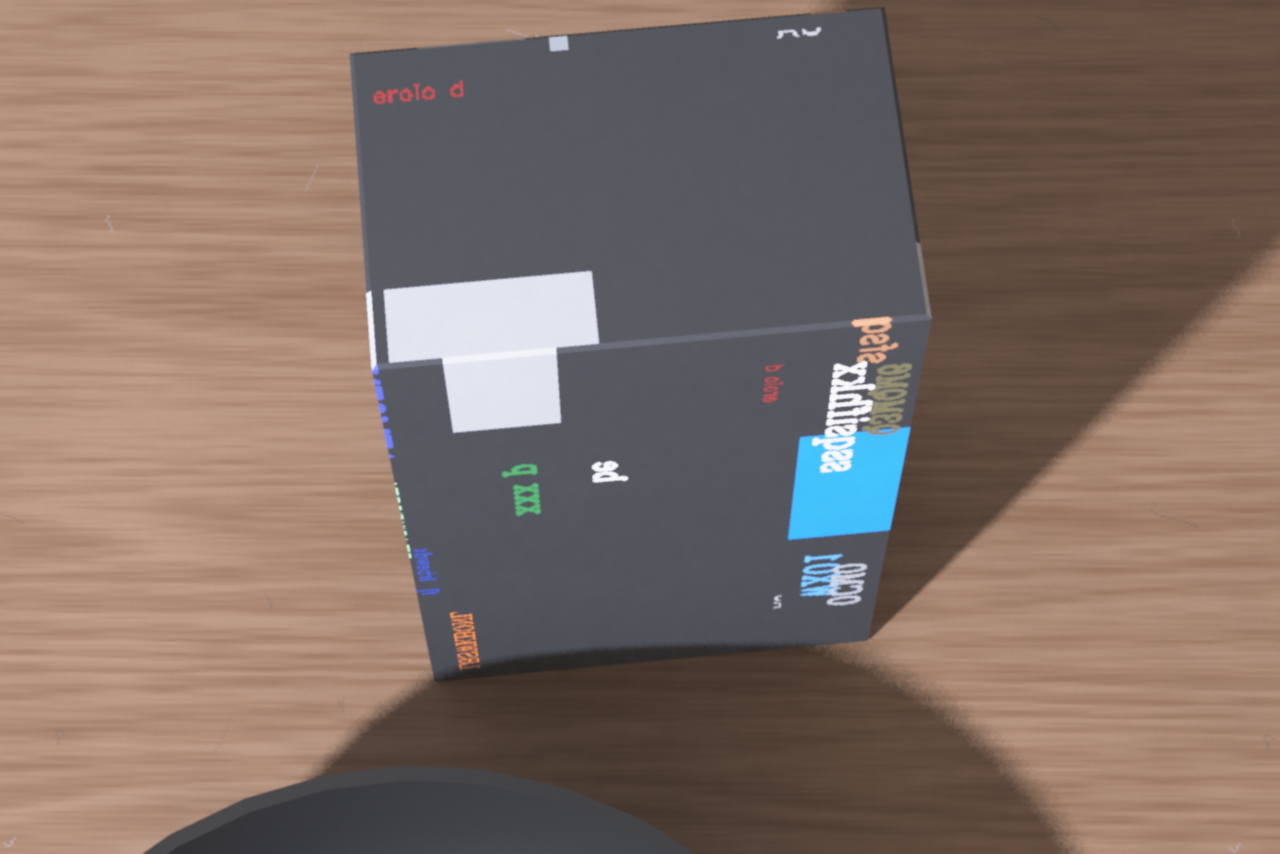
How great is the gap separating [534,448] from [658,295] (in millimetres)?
48

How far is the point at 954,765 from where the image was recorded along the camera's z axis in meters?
0.660

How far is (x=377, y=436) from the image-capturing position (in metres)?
0.691

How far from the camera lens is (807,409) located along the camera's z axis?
0.549 metres

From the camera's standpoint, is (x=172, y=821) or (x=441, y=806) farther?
(x=172, y=821)

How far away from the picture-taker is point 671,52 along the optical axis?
539 mm

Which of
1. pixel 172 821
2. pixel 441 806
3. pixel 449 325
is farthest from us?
pixel 172 821

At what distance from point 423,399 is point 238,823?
0.120 meters

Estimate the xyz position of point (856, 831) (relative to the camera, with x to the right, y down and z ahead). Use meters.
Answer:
(0.046, 0.086, 0.655)

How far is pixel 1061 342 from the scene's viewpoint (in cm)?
69.9

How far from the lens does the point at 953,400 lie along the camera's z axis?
694 mm

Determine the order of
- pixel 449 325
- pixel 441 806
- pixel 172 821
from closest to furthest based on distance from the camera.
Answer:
pixel 449 325 → pixel 441 806 → pixel 172 821

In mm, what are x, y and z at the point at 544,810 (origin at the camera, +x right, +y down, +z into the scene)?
(-19, 76, 608)

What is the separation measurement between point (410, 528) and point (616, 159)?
0.093 meters

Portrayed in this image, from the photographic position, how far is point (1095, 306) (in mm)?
703

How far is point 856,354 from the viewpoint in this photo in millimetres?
529

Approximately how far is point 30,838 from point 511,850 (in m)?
0.110

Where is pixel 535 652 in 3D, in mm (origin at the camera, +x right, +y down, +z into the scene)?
(-22, 48, 656)

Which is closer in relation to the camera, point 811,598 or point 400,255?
point 400,255

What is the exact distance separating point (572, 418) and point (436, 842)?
118 millimetres

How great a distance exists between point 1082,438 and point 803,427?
15.0cm

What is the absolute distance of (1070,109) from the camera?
28.47 inches
